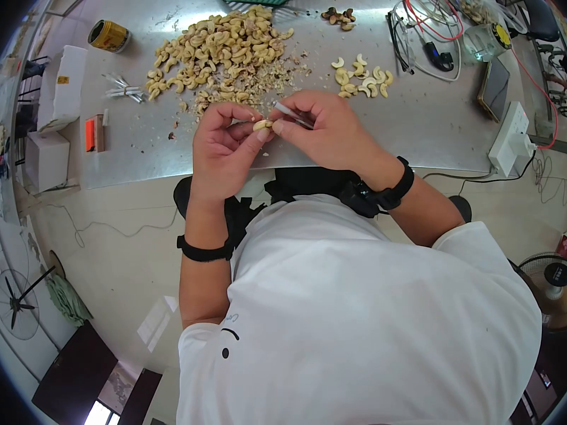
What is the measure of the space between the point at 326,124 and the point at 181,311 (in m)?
0.359

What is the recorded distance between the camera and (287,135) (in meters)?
0.244

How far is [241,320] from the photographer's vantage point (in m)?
0.221

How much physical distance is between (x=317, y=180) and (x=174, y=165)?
287mm

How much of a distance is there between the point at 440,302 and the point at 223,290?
11.42 inches

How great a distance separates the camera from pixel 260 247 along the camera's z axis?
1.025 feet

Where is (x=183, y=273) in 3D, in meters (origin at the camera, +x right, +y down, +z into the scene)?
(-0.160, 0.097, 0.313)

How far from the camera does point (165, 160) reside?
1.170ft

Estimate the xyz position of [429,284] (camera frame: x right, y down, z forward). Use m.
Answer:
(0.140, 0.071, 0.167)

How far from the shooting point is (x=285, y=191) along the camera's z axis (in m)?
0.449

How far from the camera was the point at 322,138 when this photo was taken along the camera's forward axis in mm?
225

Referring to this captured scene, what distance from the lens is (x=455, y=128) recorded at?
29.6cm

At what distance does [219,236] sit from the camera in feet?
1.033

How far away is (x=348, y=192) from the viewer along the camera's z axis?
31.2 cm

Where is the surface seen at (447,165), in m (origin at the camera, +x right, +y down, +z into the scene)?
(0.312, -0.091, 0.322)
